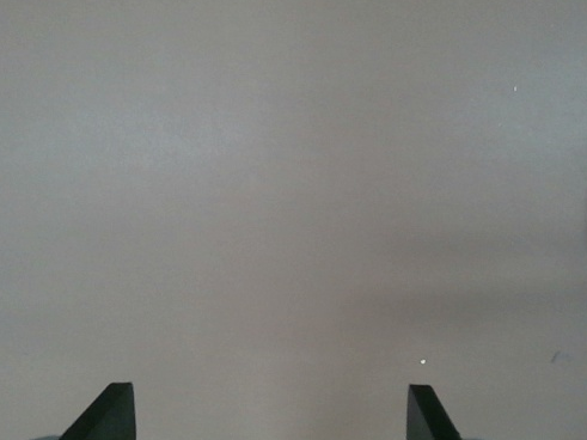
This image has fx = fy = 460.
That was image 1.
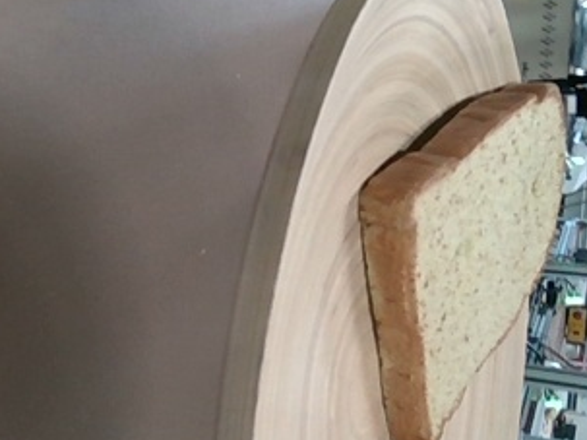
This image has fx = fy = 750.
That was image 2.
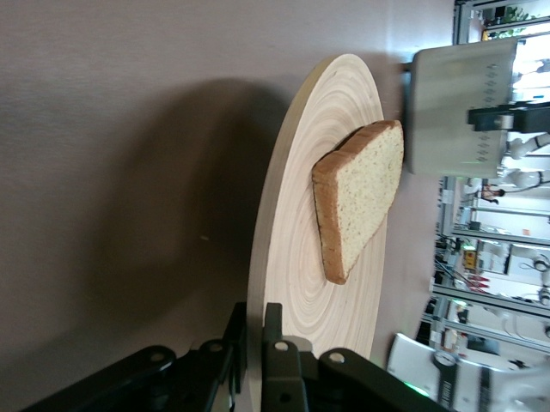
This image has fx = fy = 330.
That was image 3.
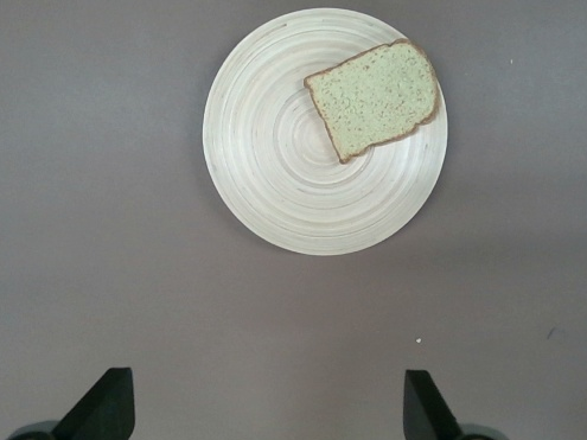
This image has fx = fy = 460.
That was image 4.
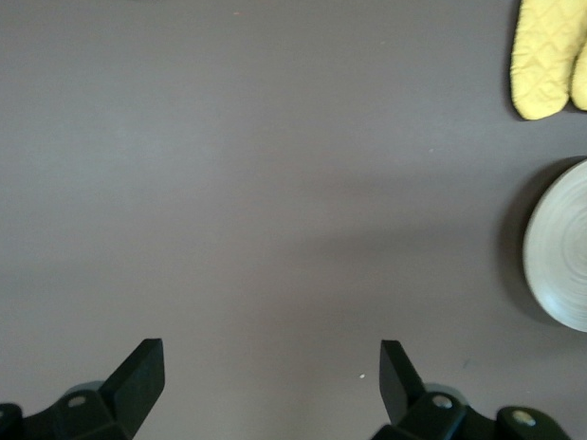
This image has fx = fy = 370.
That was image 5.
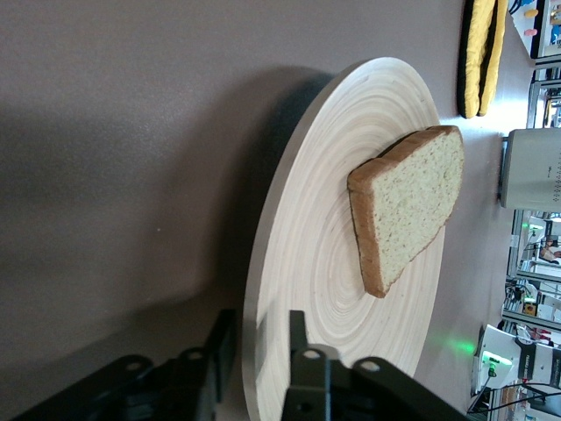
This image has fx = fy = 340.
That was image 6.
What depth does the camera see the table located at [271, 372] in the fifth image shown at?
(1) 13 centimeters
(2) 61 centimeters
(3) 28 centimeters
2

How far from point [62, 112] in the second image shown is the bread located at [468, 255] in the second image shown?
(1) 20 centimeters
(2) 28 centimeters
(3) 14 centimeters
1

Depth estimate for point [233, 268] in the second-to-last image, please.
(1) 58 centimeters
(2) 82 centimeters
1

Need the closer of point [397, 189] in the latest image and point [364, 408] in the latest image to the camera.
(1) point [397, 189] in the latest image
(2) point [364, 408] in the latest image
2

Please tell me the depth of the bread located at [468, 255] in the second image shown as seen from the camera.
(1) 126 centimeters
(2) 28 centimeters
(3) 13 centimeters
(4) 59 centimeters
2

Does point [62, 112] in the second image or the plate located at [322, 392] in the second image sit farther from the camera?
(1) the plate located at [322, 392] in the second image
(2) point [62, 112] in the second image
2

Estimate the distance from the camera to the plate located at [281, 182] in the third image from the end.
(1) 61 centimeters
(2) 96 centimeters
1

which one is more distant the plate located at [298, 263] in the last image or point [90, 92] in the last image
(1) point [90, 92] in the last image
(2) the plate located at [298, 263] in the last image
2

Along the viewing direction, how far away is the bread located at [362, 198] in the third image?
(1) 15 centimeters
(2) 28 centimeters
2

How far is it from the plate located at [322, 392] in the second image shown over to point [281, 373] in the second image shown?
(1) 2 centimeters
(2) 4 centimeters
2

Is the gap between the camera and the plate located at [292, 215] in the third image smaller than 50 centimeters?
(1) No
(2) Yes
2

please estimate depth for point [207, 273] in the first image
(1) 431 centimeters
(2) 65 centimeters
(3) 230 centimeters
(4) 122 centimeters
2

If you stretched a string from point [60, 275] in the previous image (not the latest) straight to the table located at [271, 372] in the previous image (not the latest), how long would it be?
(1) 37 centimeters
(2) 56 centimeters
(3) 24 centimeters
1

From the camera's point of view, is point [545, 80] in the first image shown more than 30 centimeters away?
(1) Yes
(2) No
1

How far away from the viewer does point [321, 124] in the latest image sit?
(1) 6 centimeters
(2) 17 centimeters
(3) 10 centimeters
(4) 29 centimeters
2

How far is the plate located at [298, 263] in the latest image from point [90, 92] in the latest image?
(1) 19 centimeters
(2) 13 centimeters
2

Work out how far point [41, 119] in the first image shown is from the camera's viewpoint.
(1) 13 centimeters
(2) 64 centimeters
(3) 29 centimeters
2

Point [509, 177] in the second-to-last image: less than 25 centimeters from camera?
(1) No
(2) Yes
1

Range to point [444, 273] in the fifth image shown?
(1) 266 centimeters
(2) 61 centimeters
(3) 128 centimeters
2

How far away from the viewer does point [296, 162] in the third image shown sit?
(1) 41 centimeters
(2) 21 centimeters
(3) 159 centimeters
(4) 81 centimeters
2

